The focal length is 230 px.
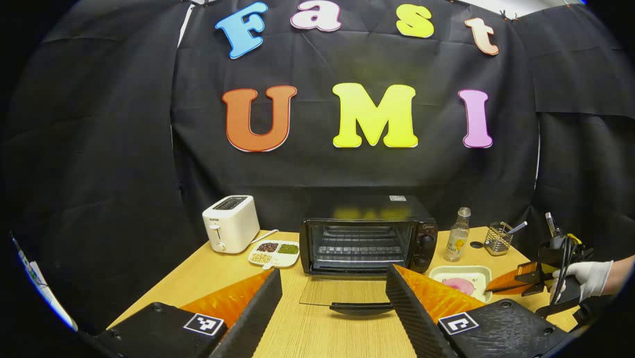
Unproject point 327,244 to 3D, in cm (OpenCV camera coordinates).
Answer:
(2.5, 21.0, 60.2)

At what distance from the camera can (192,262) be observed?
542mm

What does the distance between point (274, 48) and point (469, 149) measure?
920 millimetres

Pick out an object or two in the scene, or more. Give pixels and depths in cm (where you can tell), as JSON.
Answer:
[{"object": "white plate", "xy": [476, 272], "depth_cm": 42.5}, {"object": "black electric oven", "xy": [359, 244], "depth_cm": 59.5}, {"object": "door handle", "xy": [361, 307], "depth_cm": 34.9}, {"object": "small bottle", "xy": [458, 236], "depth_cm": 48.7}, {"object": "wire basket", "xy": [498, 239]}, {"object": "white toaster", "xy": [232, 223], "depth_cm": 59.4}]

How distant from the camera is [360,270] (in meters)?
0.494

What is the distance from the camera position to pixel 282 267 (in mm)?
558

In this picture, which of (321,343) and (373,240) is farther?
(373,240)

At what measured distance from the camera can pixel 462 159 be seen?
2.429ft

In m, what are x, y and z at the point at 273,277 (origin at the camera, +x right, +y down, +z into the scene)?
(-0.030, 0.073, 0.131)

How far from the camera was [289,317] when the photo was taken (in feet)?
1.224

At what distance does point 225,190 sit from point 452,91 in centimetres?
102.5

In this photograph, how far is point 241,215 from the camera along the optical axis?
0.649m

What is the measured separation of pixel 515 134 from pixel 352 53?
2.663 feet

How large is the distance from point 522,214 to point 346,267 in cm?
90.6

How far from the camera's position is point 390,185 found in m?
0.794

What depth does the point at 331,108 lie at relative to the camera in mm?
777

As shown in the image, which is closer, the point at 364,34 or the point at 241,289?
the point at 241,289

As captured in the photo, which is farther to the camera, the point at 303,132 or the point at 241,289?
the point at 303,132
